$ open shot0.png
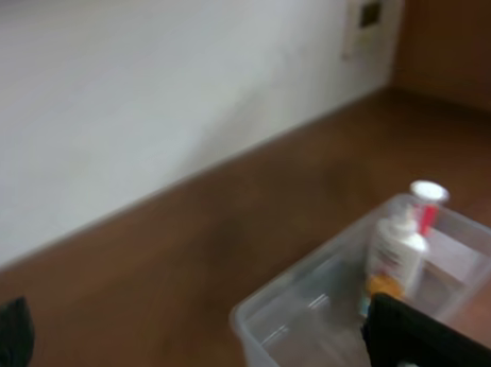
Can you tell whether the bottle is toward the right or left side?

Right.

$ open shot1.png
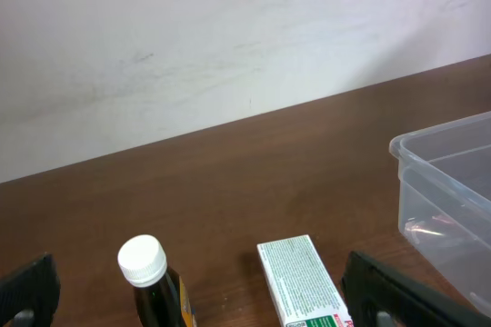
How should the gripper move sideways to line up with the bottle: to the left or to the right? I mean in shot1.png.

Left.

